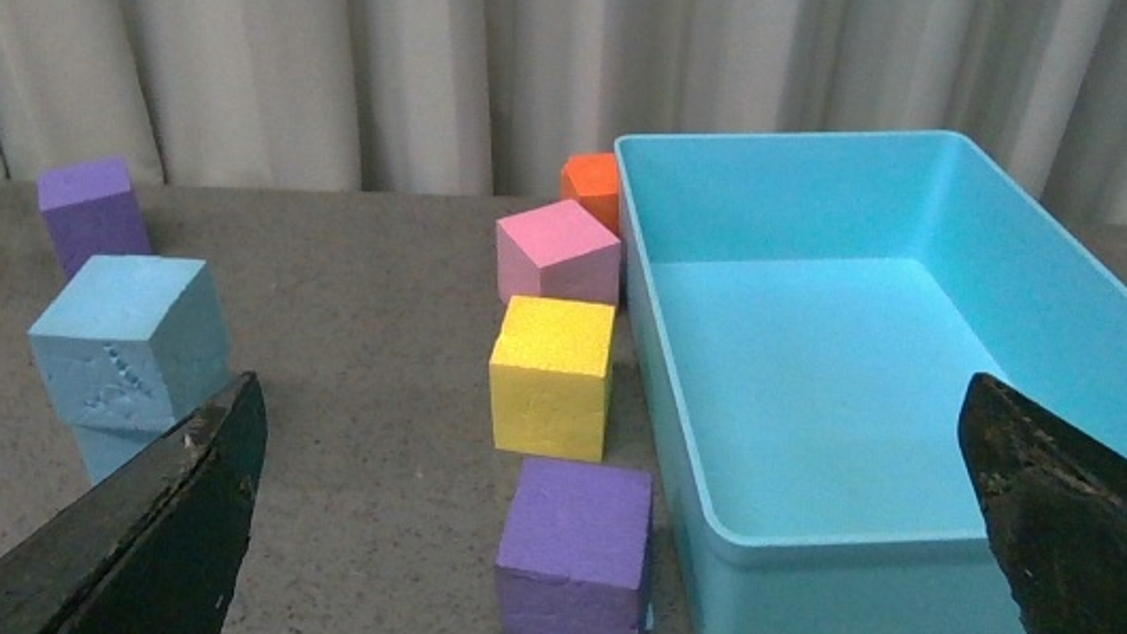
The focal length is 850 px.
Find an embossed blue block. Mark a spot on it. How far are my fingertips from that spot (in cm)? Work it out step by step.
Where the fingertips would meet: at (593, 396), depth ≈ 10.0 cm
Embossed blue block: at (130, 343), depth ≈ 37.0 cm
Forward = object depth − fingertip depth = 37.0 − 10.0 = 27.0 cm
Right of the fingertips ≈ -18.2 cm
Down from the fingertips ≈ 3.8 cm
Distance = √(forward² + right² + down²) = √(27.0² + (-18.2)² + 3.8²) = 32.8 cm
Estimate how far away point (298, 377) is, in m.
0.515
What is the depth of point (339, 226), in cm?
66.3
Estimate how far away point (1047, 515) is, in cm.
8.4
